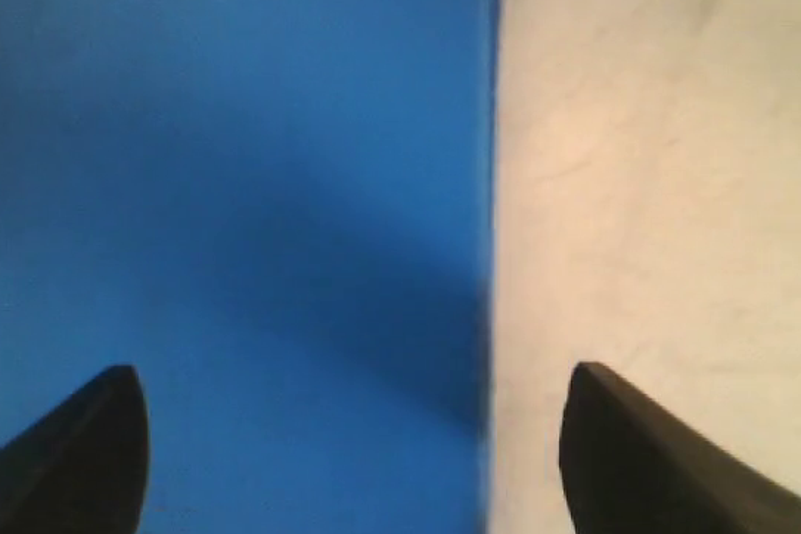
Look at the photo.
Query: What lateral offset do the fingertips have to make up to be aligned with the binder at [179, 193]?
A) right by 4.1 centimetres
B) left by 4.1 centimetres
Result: B
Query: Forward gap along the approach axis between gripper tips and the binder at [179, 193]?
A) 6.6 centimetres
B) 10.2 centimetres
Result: A
